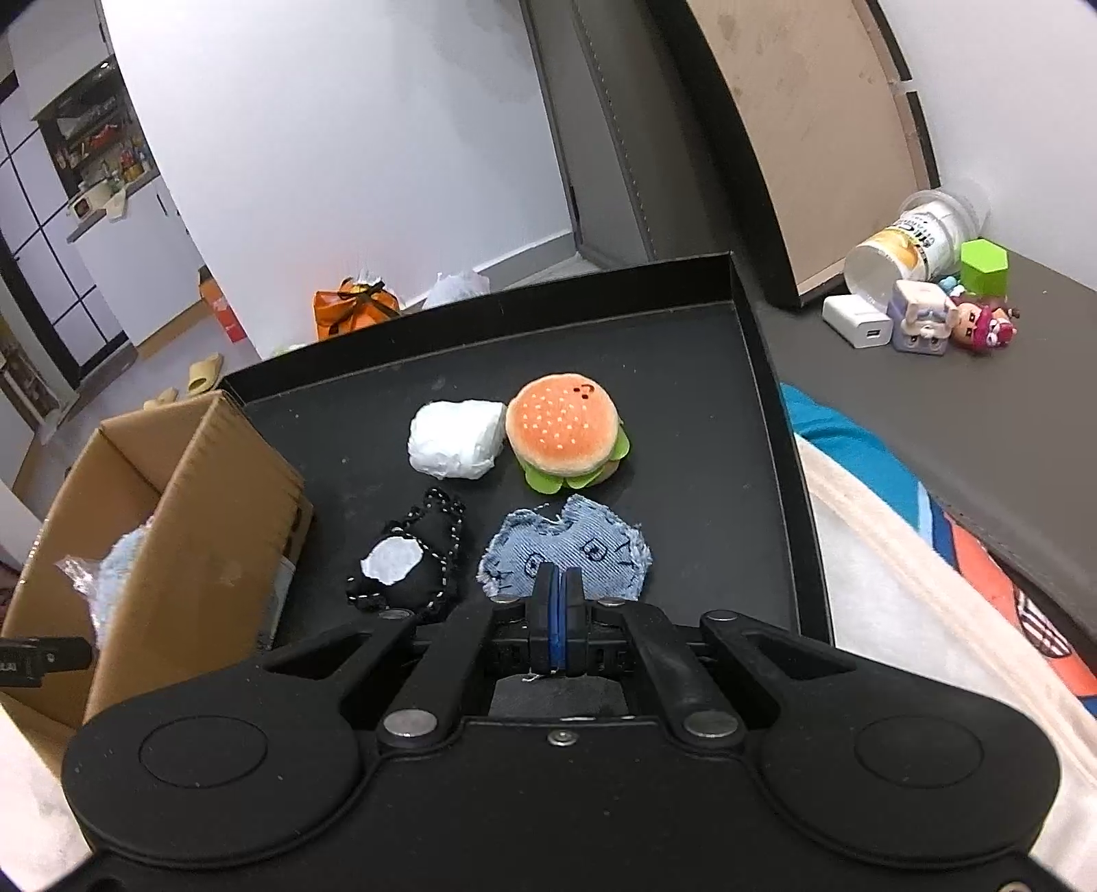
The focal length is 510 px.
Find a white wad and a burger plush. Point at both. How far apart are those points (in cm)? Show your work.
White wad: pixel (454, 439), depth ≈ 23.9 cm
Burger plush: pixel (565, 432), depth ≈ 21.9 cm
Difference in the image plane ≈ 5.3 cm
Depth difference = 23.9 - 21.9 = 2.0 cm
Total distance = √(difference in the image plane² + depth difference²) = √(5.3² + 2.0²) = 5.7 cm
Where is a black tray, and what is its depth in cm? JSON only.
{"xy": [685, 329], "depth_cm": 28.0}
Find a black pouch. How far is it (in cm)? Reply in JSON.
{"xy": [408, 566], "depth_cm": 21.4}
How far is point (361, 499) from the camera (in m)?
0.271
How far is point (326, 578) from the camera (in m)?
0.242
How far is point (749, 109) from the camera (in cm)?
31.8
